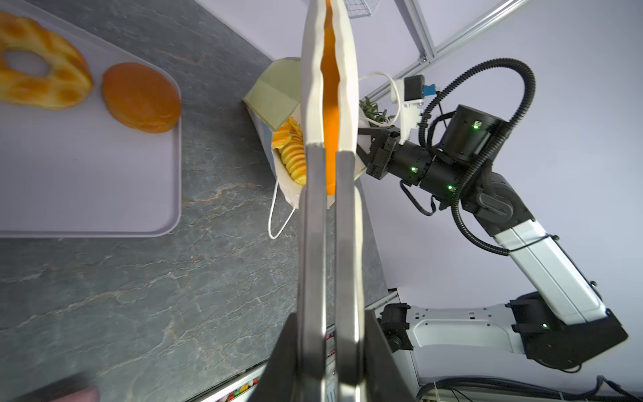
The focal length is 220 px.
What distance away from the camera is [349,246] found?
0.078m

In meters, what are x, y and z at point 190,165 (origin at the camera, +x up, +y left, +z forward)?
(0.051, 0.227, 0.378)

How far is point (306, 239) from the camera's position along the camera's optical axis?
78 mm

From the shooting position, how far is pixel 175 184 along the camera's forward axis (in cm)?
34.4

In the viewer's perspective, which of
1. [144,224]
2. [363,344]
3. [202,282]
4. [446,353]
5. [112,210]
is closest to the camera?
[363,344]

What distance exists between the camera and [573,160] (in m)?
0.628

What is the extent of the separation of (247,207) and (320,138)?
387 mm

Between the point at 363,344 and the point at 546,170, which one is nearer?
the point at 363,344

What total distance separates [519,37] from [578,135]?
33.6 centimetres

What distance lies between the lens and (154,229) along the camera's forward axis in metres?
0.305

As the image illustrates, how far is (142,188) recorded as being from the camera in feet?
1.009

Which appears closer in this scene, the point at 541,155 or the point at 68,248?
the point at 68,248

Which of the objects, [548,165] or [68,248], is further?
[548,165]

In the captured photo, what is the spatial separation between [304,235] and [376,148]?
311mm

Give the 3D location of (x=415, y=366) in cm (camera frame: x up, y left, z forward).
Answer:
(-54.0, -30.7, 77.5)

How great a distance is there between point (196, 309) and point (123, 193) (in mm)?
173

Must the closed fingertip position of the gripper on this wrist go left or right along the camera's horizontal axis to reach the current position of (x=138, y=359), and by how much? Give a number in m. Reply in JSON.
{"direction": "left", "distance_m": 0.214}

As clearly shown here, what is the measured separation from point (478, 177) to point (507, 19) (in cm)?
75.5

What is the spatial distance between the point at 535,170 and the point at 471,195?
1.778ft

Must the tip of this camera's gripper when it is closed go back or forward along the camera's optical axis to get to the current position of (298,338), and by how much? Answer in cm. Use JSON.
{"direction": "back", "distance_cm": 2.4}

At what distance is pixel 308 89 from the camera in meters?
0.091

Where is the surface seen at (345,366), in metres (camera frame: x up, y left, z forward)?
(-0.047, -0.006, 0.068)

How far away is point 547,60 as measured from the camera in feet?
2.198

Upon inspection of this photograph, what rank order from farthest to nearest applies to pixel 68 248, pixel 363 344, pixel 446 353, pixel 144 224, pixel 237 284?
pixel 446 353 → pixel 237 284 → pixel 144 224 → pixel 68 248 → pixel 363 344

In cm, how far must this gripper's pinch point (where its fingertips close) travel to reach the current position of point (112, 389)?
29.8

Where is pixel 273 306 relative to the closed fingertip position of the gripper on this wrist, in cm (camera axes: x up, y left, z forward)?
(-13.6, 9.6, 32.3)

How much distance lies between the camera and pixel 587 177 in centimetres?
61.0
